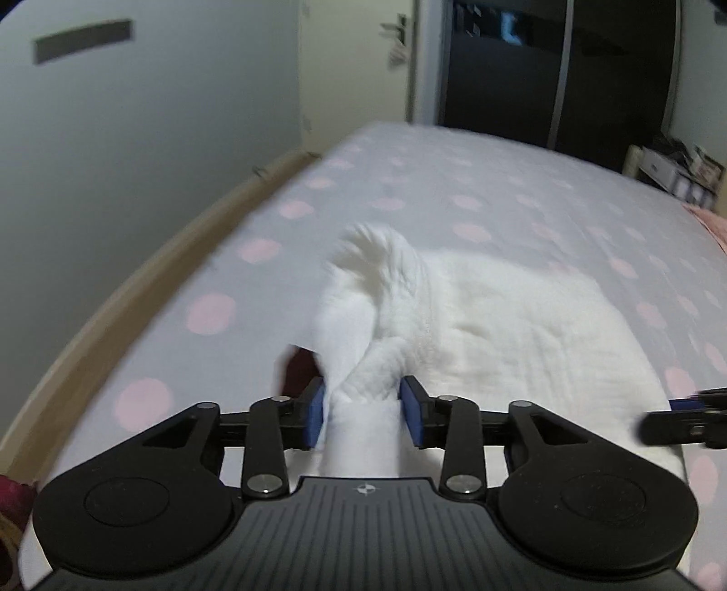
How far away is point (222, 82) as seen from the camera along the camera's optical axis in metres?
1.287

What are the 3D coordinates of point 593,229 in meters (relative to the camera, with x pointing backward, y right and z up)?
(-0.657, 0.534, 0.175)

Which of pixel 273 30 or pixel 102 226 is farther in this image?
pixel 273 30

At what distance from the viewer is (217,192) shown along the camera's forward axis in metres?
1.587

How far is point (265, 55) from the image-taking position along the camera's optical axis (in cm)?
149.9

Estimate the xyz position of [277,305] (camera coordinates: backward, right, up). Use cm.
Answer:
(-42.0, -11.1, -0.2)

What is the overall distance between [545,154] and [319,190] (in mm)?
1045

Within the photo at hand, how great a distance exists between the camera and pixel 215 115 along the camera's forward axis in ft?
4.377

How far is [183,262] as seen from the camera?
142.9 cm

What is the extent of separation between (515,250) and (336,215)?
328mm

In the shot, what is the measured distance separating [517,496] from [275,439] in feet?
0.193

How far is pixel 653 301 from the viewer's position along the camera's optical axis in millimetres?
463

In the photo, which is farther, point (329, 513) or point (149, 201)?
point (149, 201)

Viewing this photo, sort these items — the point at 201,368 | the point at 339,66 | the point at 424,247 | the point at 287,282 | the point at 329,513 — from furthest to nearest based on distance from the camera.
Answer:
the point at 339,66 → the point at 424,247 → the point at 287,282 → the point at 201,368 → the point at 329,513

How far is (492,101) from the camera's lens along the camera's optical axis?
1.874 metres

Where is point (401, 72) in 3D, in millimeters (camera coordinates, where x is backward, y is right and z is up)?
(-1755, 224, 1437)

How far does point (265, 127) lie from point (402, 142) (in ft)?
3.742

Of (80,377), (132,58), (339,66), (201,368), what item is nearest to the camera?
(201,368)

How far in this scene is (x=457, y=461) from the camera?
0.069 metres

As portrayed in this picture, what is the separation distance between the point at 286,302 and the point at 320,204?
29.4cm

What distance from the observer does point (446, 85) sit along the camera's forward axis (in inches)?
74.79

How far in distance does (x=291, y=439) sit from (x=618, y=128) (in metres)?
2.687

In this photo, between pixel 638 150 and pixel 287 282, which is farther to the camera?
pixel 638 150
